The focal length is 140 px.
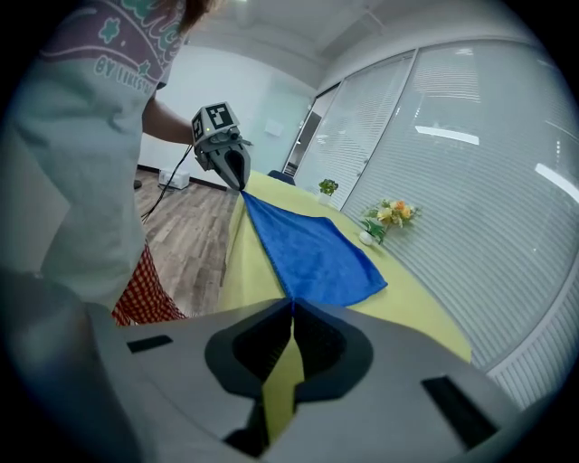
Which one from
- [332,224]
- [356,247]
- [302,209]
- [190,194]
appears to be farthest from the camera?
[190,194]

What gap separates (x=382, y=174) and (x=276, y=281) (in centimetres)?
80.6

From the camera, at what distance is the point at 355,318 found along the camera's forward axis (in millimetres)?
67

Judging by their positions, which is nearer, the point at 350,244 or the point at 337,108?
the point at 350,244

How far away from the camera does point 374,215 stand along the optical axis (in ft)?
1.958

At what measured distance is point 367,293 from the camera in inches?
8.16

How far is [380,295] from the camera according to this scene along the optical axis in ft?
0.757

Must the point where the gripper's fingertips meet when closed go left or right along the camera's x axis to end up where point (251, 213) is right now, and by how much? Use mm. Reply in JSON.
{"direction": "left", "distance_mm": 74}

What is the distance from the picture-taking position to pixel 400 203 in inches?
17.87

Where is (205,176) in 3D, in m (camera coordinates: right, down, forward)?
(-1.537, -0.973, 2.103)

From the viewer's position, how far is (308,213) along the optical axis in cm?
48.4

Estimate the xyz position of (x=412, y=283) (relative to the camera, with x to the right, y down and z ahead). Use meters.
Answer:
(0.411, 0.178, 0.359)

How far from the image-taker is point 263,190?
0.517m

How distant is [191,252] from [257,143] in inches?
80.74

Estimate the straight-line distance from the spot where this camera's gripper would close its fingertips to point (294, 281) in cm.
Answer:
5.7

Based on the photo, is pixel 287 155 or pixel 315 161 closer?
pixel 315 161

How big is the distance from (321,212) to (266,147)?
85.78 inches

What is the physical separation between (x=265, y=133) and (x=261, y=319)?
2668mm

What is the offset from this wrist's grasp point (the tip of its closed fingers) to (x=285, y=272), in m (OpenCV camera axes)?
(-0.002, 0.001, 0.067)

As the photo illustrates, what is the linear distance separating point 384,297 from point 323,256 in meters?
0.159

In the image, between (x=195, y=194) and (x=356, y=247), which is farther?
(x=195, y=194)

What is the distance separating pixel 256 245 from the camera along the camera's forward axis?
209mm

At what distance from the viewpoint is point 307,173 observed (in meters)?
1.474

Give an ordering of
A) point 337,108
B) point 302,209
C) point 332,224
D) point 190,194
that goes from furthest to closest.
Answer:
point 190,194 → point 337,108 → point 302,209 → point 332,224

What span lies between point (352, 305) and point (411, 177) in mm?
679

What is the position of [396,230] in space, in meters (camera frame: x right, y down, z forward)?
(0.482, -0.006, 0.543)

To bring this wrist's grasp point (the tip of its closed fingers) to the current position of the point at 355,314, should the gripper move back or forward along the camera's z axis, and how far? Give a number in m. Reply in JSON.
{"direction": "back", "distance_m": 0.034}
